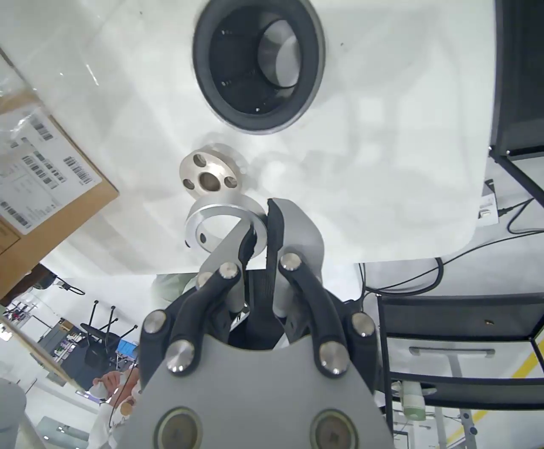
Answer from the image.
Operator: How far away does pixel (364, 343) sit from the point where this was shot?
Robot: 6.3 centimetres
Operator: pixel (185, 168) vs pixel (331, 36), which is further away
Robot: pixel (185, 168)
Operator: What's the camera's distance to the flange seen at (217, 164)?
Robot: 16.1 centimetres
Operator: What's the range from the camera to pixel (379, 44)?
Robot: 10.3 centimetres
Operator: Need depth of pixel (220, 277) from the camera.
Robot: 8.6 centimetres
